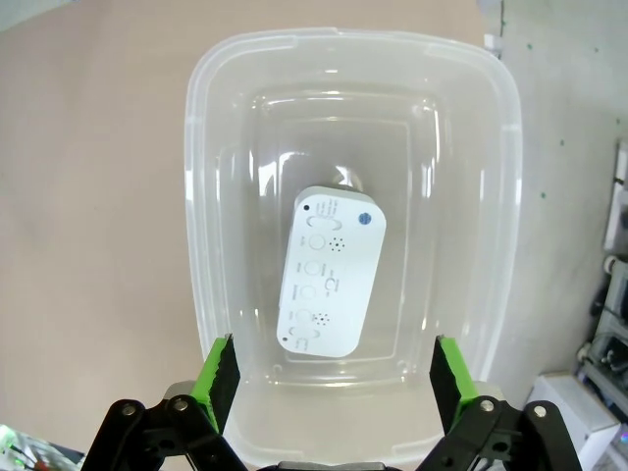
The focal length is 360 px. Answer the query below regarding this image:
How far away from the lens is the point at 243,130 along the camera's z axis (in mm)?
286

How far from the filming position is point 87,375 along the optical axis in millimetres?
355

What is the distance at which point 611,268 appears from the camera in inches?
49.66

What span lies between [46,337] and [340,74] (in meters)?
0.439

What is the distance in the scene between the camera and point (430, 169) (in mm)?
305

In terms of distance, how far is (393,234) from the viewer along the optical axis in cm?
32.0

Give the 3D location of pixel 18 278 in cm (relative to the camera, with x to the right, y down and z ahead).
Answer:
(-35.3, 4.2, 31.7)

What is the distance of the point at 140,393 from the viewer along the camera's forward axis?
1.189 ft

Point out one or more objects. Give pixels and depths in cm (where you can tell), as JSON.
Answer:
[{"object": "clear bin", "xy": [201, 246]}, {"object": "bare white clock", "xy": [333, 272], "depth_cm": 24.3}]

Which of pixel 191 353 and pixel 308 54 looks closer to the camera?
pixel 308 54

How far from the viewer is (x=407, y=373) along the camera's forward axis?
356 mm

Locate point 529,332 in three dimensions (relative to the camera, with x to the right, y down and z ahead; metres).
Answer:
(0.931, 0.387, 1.318)

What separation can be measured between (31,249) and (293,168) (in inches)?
12.05

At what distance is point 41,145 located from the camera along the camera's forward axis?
279 millimetres

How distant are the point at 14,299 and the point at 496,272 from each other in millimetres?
514

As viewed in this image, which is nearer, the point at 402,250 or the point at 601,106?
the point at 402,250

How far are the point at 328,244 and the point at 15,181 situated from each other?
34.6 centimetres

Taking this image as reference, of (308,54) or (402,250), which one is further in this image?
(402,250)
